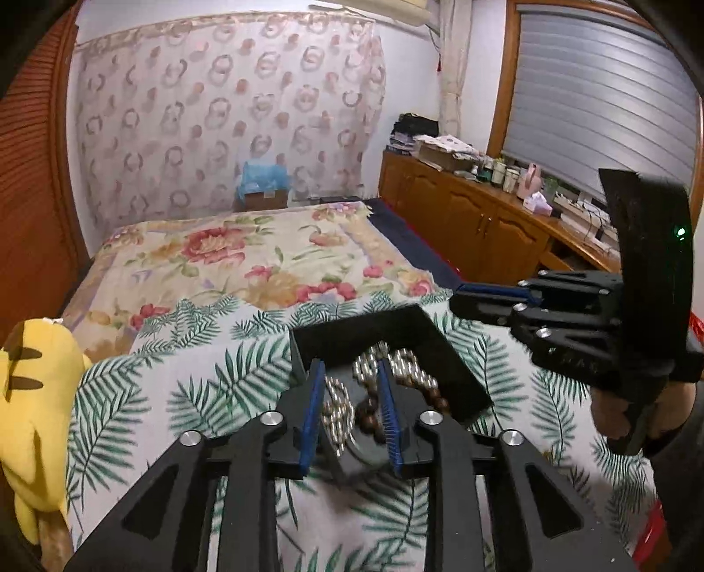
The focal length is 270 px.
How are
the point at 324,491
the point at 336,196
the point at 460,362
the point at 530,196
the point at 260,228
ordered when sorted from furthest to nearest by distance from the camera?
the point at 336,196 → the point at 530,196 → the point at 260,228 → the point at 460,362 → the point at 324,491

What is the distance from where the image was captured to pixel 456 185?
1.465 metres

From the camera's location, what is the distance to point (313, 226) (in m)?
1.169

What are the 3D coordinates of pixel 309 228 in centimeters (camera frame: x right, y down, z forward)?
(-18.4, -31.3, 114.9)

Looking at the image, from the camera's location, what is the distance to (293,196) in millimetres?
1946

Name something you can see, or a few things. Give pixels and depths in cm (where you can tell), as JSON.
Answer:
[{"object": "black square box", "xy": [396, 334], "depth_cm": 26.9}, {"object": "black tray", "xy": [352, 330], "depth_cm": 24.5}, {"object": "brown bead bracelet", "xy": [433, 392]}]

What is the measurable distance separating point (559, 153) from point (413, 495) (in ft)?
6.285

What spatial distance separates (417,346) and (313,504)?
17.9 cm

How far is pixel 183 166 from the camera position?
1.437 m

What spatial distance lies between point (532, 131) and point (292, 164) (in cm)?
174.9

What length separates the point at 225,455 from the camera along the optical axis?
0.064 meters

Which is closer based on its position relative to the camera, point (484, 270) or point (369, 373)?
point (369, 373)

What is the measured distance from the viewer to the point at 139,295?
0.670m

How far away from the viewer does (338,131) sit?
1.756m

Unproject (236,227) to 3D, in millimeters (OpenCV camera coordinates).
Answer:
(-502, -315, 1083)

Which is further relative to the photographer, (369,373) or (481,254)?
(481,254)

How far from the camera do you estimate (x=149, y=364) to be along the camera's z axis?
0.724 ft

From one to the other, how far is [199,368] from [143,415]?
0.078 meters
